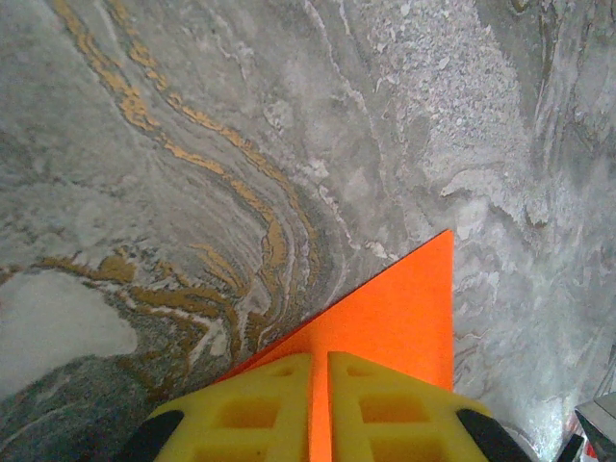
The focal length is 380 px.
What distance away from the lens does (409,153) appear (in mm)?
107

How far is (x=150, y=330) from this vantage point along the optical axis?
6.6cm

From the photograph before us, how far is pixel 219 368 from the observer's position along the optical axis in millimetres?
77

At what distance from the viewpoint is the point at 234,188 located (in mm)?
72

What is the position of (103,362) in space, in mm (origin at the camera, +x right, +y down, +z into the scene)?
(-34, 21, 61)

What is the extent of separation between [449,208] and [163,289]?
0.10 meters

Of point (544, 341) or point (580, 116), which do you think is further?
point (544, 341)

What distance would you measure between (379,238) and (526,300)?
0.482 feet

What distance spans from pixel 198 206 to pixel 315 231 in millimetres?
30

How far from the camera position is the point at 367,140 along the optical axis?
0.09m

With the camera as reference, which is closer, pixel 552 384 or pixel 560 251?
pixel 560 251

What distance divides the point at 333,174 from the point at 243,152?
0.03 metres

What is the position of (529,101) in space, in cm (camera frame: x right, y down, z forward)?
(9.3, -5.5, 16.0)

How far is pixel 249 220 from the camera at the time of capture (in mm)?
75

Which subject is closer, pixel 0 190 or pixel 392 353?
pixel 0 190

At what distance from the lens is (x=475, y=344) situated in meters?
0.17

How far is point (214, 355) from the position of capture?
76 mm
